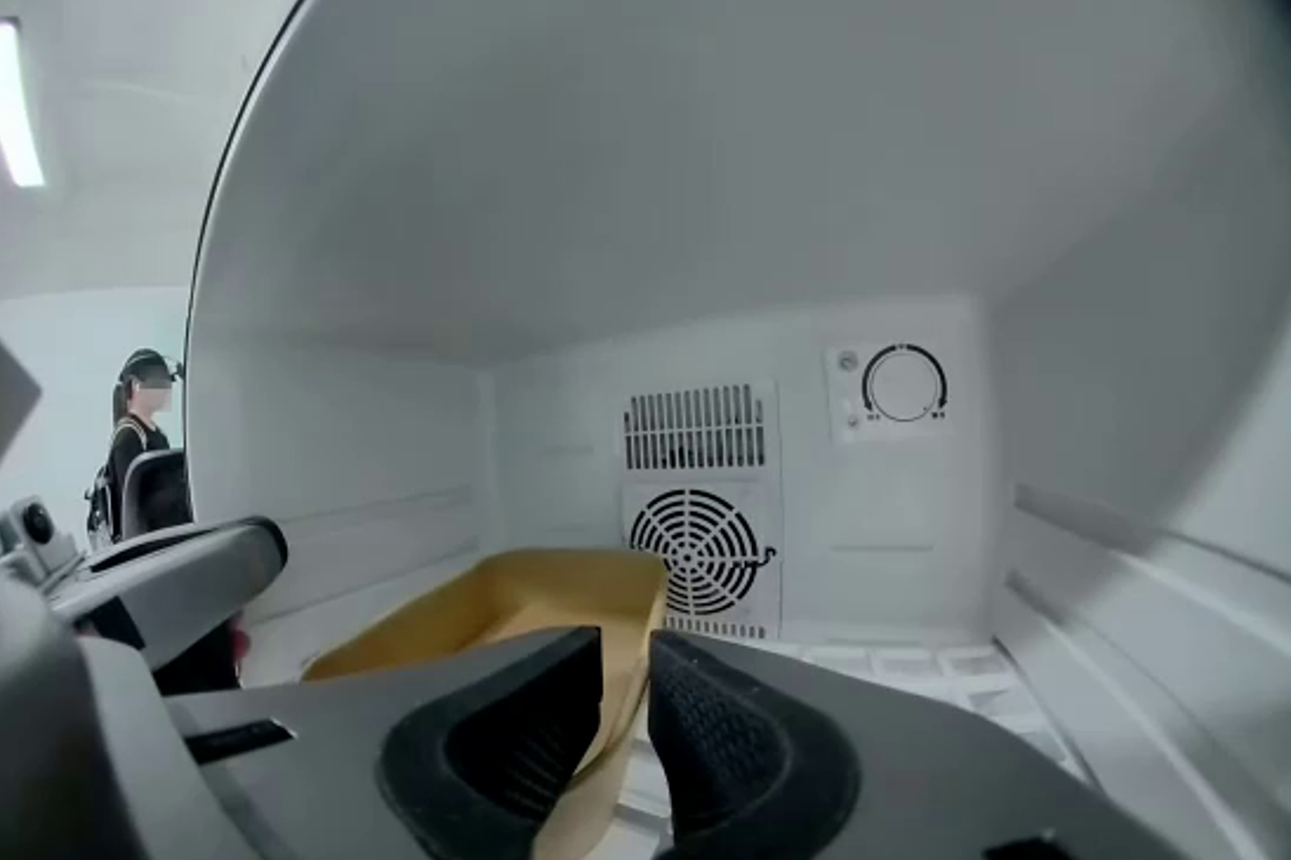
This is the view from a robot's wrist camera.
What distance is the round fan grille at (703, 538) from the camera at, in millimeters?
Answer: The depth of the round fan grille at (703, 538) is 217 mm.
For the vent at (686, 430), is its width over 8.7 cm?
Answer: no
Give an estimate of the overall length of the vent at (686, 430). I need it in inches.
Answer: The physical length of the vent at (686, 430) comes to roughly 3.5 in.
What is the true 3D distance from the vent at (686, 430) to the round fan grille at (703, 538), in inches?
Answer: The straight-line distance between the vent at (686, 430) and the round fan grille at (703, 538) is 2.7 in.
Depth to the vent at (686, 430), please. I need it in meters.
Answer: The z-distance from the camera to the vent at (686, 430) is 0.215 m.
